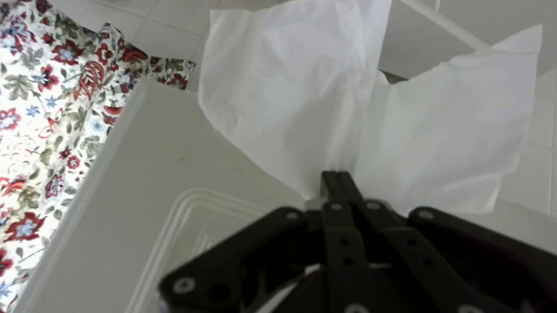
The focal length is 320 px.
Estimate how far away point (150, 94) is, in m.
0.215
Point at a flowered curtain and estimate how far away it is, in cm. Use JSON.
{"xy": [65, 109], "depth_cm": 49.6}
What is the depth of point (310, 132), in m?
0.167
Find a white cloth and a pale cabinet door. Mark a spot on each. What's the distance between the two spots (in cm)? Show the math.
White cloth: pixel (296, 78), depth ~ 16.5 cm
Pale cabinet door: pixel (152, 169), depth ~ 19.8 cm
Gap in the image plane ~ 10.0 cm
Depth gap = 19.8 - 16.5 = 3.3 cm
Straight-line distance = sqrt(gap in the image plane**2 + depth gap**2) = sqrt(10.0**2 + 3.3**2) = 10.5 cm
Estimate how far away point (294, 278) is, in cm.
12.0
